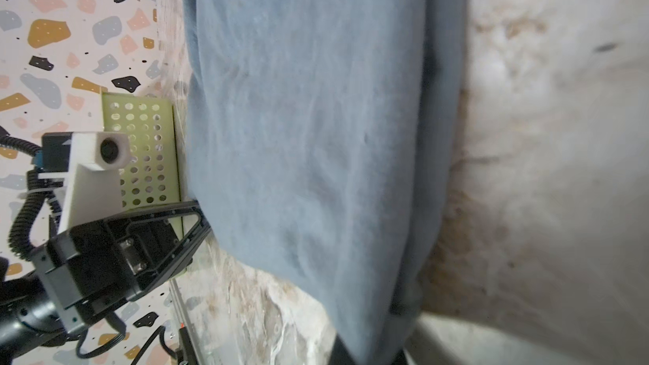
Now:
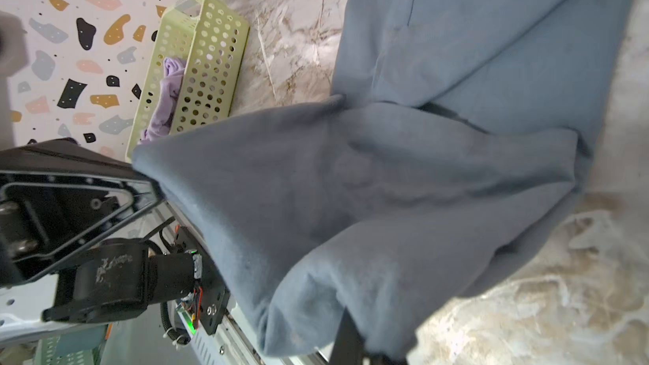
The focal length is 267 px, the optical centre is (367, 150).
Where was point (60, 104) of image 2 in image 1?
hidden
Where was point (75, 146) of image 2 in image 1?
moved
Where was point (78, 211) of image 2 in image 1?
moved
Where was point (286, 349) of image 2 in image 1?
out of view
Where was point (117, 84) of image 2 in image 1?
hidden
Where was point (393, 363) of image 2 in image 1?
on the gripper
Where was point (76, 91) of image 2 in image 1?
hidden
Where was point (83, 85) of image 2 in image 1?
hidden
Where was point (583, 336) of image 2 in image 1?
out of view
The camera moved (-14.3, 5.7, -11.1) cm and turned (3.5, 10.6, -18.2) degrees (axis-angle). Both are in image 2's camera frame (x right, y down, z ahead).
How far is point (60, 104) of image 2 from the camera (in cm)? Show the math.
Same point in image 1: hidden, so can't triangulate
Depth by eye: about 49.2 cm
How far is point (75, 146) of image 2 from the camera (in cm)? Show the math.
Same point in image 1: it moved, so can't triangulate
Depth by eye: about 16.1 cm
